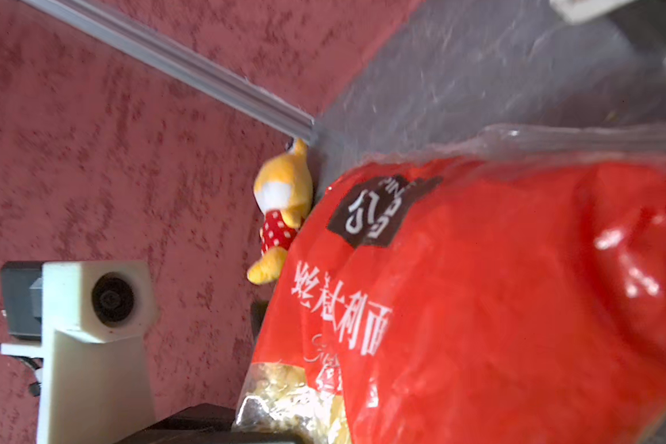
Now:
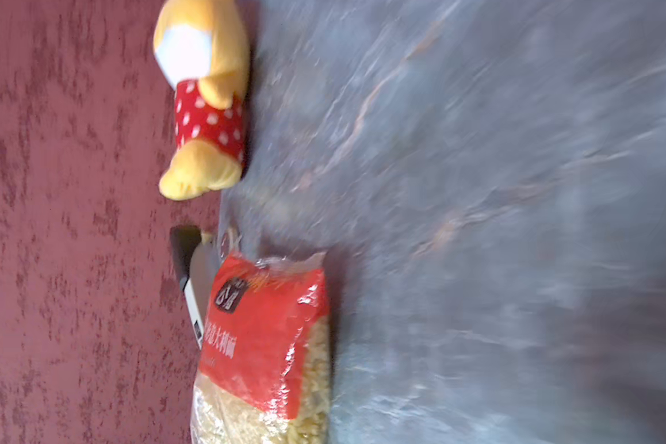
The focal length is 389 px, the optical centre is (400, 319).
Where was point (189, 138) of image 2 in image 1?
[272, 246]
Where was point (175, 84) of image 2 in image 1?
[265, 212]
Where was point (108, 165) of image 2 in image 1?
[211, 260]
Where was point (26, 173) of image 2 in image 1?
[161, 265]
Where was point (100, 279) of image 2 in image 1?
[195, 337]
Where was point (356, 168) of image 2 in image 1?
hidden
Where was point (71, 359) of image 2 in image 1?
[168, 394]
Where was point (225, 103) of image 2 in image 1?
[296, 225]
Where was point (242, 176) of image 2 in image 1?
hidden
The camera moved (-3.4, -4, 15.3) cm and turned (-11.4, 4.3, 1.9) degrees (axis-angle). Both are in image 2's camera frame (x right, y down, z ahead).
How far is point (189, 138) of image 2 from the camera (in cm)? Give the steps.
Match in image 1: (272, 246)
Lens distortion: small, but non-square pixels can throw off triangulation
Depth by eye ≈ 37.2 cm
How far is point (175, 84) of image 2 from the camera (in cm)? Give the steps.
Match in image 1: (265, 212)
Lens distortion: small, but non-square pixels can throw off triangulation
Depth by eye ≈ 39.0 cm
